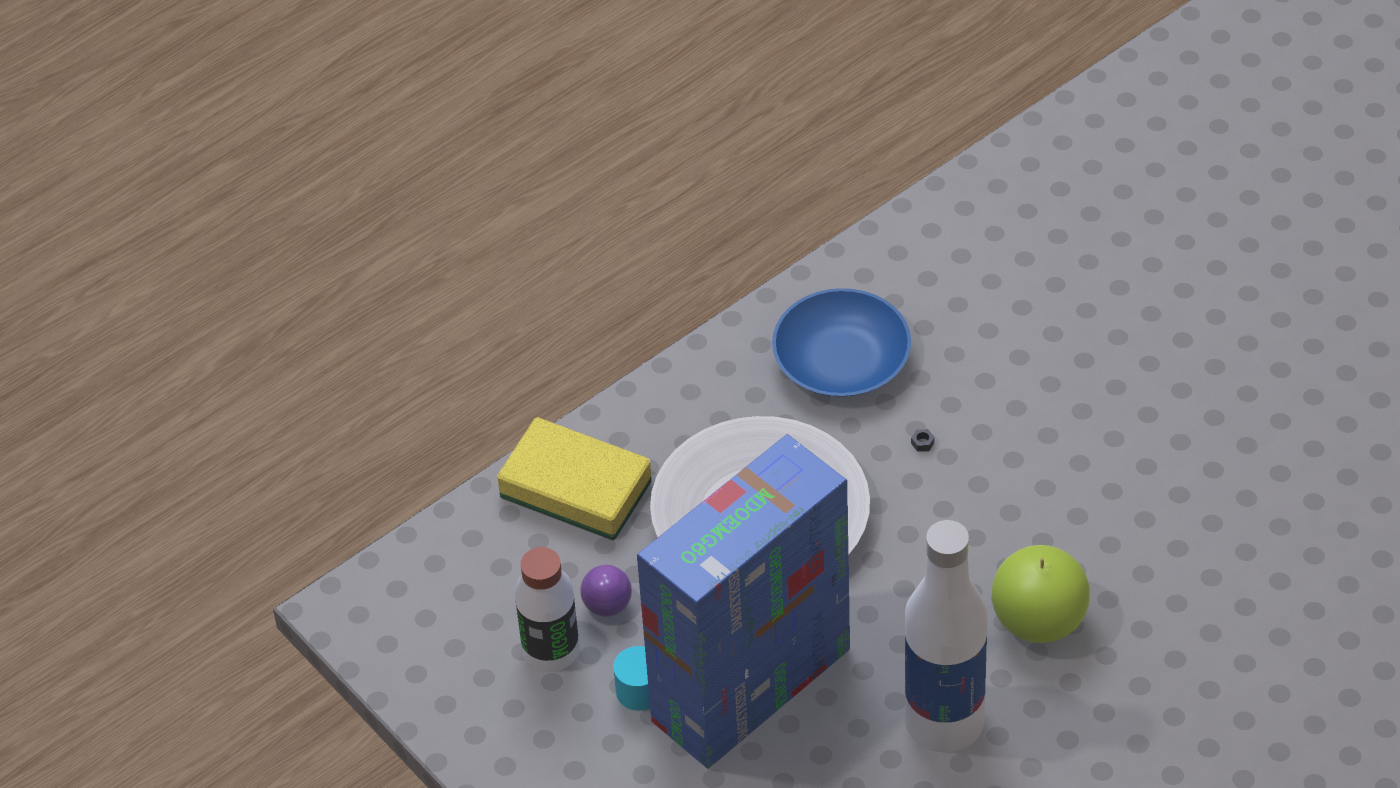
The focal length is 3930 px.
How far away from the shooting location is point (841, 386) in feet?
10.390

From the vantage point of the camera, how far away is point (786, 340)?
10.460ft

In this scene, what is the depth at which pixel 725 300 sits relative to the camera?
13.667 feet

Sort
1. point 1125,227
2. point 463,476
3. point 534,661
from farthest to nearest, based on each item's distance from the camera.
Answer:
1. point 463,476
2. point 1125,227
3. point 534,661

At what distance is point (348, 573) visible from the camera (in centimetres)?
307.6

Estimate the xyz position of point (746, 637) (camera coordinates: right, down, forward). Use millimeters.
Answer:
(34, 178, 2870)

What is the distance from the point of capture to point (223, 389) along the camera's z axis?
411.7 centimetres

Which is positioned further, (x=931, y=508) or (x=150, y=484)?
(x=150, y=484)

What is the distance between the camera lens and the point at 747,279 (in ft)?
13.723

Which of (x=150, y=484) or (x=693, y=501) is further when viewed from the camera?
(x=150, y=484)

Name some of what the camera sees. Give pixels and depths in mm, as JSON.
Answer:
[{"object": "bowl", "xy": [841, 342], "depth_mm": 3196}, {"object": "nut", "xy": [922, 435], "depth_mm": 3133}]

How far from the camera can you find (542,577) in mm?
2929

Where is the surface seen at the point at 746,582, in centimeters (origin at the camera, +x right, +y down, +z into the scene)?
(3.3, 13.5, 282.0)

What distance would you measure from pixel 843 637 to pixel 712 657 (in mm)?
174

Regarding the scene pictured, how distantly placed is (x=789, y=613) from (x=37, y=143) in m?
1.709

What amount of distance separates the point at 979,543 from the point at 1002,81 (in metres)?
1.363

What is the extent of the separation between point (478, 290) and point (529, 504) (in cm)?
110.7

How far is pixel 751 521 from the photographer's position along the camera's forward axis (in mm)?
2823
